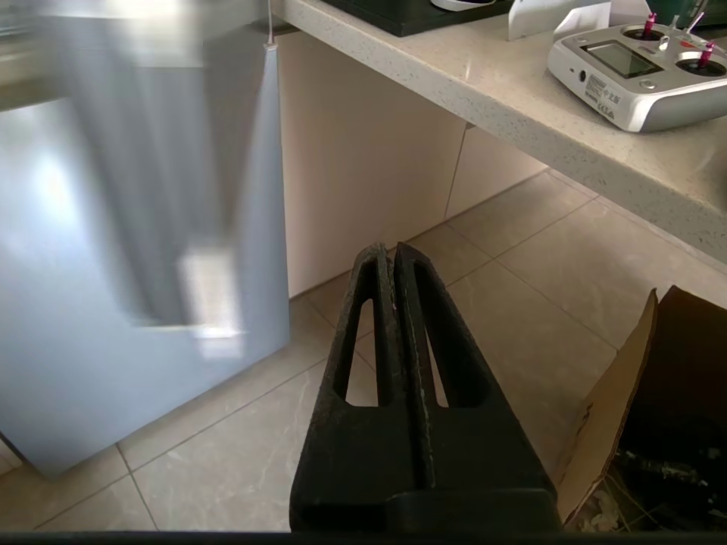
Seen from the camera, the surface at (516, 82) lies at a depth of 59.9 cm.
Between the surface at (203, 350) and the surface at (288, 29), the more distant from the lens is the surface at (203, 350).
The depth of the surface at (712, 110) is 52.2 cm.
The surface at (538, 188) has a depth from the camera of 206.9 cm.
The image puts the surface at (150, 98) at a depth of 69.0 cm.
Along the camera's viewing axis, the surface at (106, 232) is 76.4 cm out.
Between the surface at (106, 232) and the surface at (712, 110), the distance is 82.1 cm.
